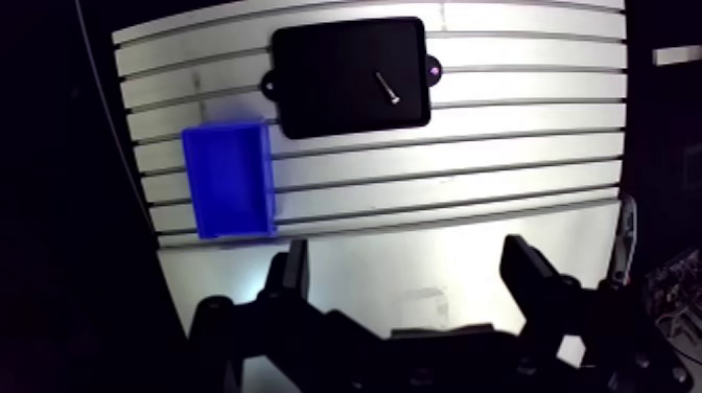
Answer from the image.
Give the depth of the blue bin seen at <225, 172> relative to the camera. That's 56.0cm.
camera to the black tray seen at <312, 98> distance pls Roughly 52.1cm.
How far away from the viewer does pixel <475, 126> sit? Looks like 54.7cm.
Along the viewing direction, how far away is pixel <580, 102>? It's roughly 53.4cm from the lens.
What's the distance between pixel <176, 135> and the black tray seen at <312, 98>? Approximately 20.9cm.
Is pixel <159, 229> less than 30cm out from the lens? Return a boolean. false
